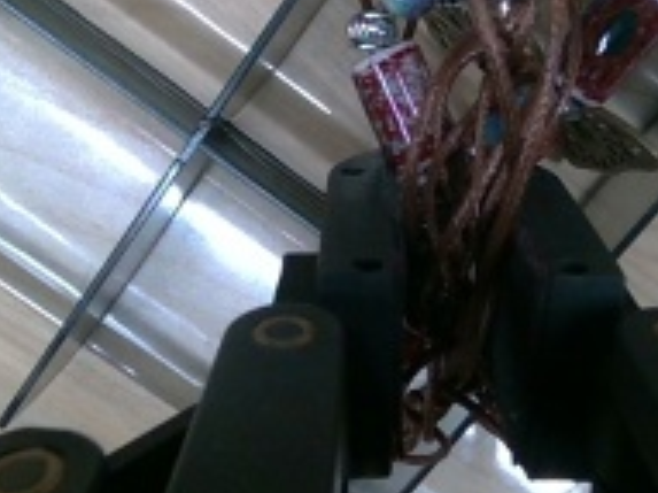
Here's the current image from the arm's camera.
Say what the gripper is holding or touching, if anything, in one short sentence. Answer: The gripper is holding a bundle of brown cords with beads on it.
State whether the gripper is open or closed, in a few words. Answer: Partly closed, around an object
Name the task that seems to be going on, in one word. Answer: Sorting
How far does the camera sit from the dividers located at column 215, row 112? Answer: Looks like 133 millimetres.
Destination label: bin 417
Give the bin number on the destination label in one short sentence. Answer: The destination is bin 417.
